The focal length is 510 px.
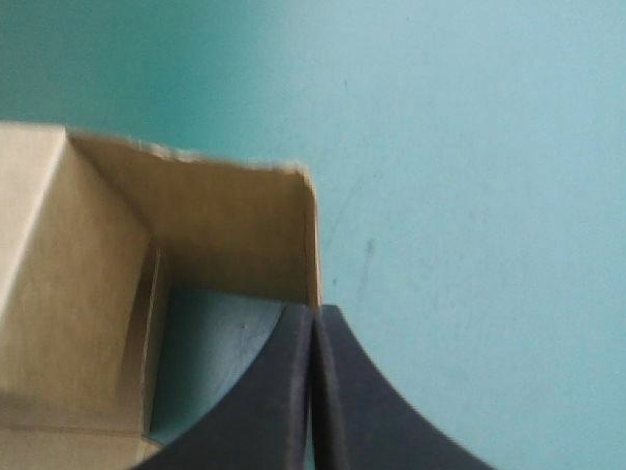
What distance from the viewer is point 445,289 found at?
37.7 cm

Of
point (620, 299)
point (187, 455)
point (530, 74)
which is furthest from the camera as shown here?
point (530, 74)

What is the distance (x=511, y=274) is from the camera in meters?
0.381

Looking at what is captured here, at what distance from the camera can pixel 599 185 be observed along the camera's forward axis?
1.323 feet

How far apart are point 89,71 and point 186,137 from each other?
0.114 meters

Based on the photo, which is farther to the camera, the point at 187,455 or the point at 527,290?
the point at 527,290

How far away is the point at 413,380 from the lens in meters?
0.357

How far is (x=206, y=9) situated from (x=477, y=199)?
0.298m

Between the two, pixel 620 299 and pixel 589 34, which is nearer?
pixel 620 299

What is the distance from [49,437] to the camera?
0.335 m

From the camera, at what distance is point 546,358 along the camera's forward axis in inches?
14.23

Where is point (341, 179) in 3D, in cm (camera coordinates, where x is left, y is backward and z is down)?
(-2.3, -40.7, -4.5)

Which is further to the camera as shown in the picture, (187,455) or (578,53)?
(578,53)

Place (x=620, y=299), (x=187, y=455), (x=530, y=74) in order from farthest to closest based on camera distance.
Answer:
1. (x=530, y=74)
2. (x=620, y=299)
3. (x=187, y=455)

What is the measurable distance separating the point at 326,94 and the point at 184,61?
0.431 feet

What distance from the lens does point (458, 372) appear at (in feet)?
1.176

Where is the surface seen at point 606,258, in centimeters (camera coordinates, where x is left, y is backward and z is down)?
(-21.6, -38.4, 1.7)

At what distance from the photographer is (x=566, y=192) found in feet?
1.317

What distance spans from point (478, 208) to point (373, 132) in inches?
4.08

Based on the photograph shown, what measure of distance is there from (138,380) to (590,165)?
0.373 metres

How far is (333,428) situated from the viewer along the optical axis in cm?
7.5

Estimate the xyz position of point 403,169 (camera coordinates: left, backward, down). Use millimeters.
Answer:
(-73, -410, -52)

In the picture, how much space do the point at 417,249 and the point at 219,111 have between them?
201 mm
